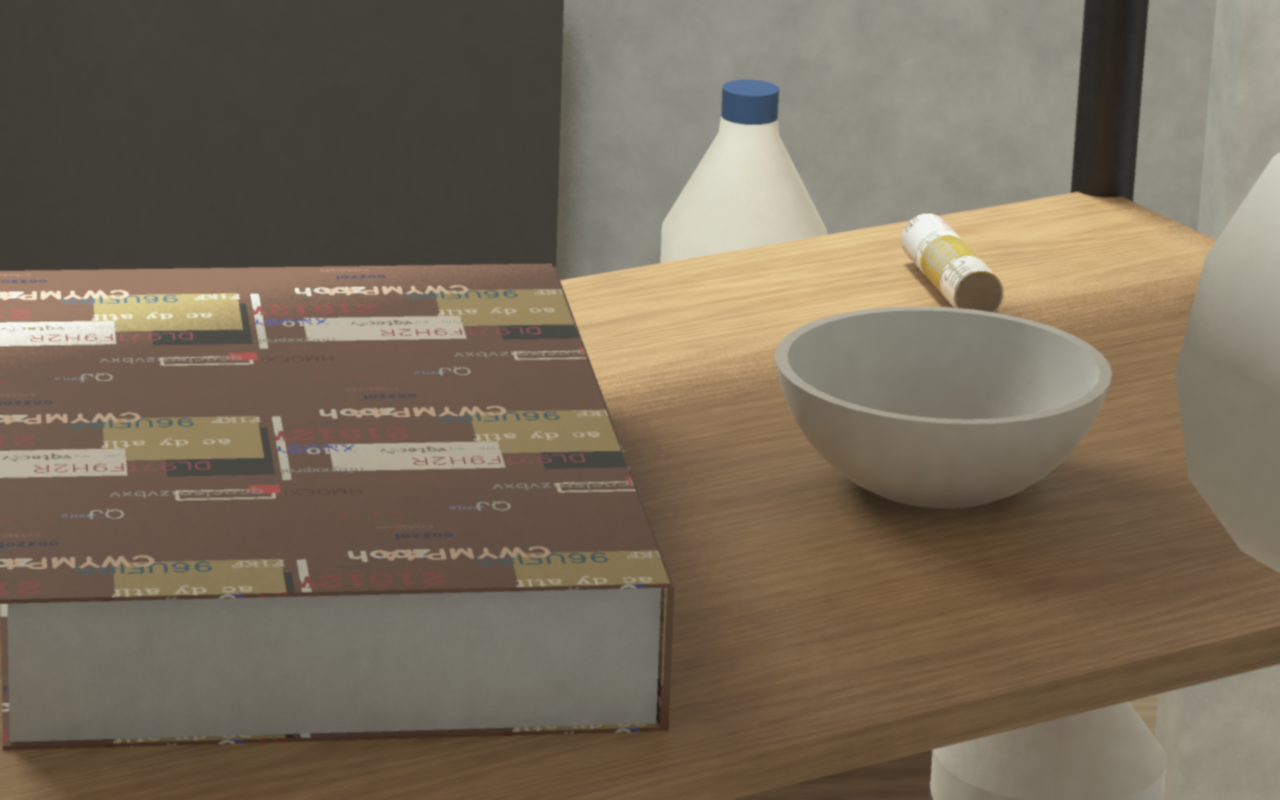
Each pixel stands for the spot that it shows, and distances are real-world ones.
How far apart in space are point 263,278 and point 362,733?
0.20m

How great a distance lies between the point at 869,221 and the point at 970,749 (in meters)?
2.70

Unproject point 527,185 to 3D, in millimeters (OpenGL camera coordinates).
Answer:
(-94, 179, -3655)

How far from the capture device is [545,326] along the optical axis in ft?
3.54

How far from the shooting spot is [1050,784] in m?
1.21

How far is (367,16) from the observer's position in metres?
3.58

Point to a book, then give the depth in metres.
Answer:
(316, 511), 0.963 metres

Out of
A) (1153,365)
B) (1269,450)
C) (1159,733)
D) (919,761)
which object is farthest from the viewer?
(1159,733)

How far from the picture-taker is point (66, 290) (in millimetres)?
1092

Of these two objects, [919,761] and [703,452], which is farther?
[919,761]

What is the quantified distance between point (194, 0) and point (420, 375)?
2.55 meters

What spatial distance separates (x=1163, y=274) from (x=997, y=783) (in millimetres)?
152

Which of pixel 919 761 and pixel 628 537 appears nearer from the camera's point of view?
pixel 628 537

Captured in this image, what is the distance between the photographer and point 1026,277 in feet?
4.04

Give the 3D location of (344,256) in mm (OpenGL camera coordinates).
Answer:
(-246, 119, -3654)

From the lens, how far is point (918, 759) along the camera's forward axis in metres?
2.35

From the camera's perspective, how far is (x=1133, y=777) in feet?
4.00

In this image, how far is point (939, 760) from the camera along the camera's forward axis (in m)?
1.23
